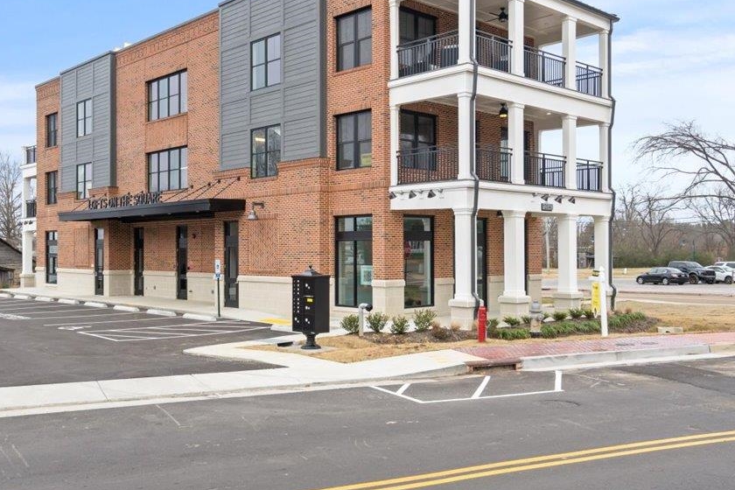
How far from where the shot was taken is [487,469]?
7377mm

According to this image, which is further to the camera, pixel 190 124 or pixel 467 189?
pixel 190 124

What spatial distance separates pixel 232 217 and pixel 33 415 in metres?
17.7

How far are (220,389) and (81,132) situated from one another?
2903 cm

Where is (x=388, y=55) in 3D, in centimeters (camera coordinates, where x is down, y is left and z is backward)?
(-590, -66, -2213)

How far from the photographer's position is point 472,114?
20484 millimetres

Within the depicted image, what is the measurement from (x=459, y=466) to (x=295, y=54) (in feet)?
64.1

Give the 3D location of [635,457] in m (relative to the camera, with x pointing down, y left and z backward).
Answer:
(2.33, -2.94, -7.90)

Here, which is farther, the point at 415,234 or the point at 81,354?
the point at 415,234

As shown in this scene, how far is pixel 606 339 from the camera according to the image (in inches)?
739

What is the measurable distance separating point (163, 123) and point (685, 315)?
23.1m

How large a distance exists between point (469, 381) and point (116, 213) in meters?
22.2

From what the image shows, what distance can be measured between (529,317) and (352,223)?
21.2ft

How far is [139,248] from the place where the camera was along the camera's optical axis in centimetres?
3461

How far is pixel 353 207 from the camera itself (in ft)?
75.7

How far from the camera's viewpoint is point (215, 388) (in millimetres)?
12093

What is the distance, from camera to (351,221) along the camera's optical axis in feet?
77.4

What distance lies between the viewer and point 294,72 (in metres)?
24.6

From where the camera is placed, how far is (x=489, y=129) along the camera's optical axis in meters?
25.3

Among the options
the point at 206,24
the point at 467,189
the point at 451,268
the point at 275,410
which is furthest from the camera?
the point at 206,24

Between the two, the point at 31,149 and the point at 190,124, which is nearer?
the point at 190,124

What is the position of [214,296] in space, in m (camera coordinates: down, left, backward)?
(2.08, 6.21, -28.82)

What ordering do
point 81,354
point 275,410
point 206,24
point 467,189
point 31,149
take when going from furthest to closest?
point 31,149 → point 206,24 → point 467,189 → point 81,354 → point 275,410
